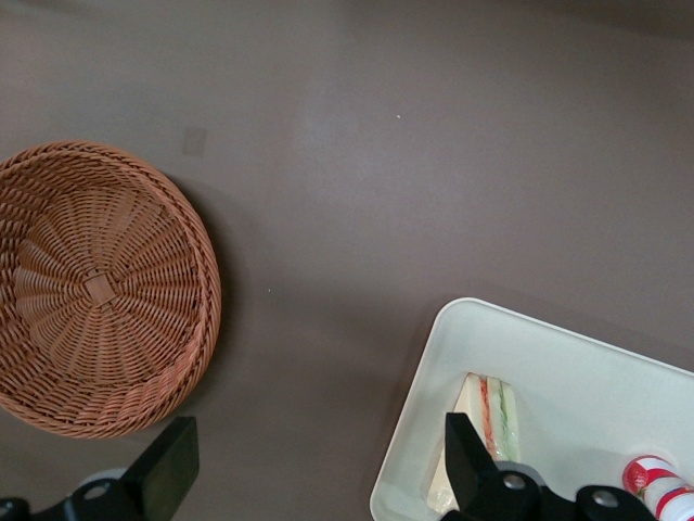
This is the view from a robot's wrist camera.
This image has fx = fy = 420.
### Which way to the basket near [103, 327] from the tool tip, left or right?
left

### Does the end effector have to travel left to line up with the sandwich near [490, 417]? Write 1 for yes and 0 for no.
0

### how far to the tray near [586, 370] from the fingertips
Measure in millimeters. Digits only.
357

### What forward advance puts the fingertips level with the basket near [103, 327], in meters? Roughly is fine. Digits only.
0.28

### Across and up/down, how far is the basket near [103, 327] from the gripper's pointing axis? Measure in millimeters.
left: 252; down: 60

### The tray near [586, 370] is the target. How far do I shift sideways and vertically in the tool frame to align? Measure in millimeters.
right: 248; down: 92

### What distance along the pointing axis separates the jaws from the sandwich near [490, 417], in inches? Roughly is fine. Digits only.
9

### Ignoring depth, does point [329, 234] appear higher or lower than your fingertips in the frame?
higher

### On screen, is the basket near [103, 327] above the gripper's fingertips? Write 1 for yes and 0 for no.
1

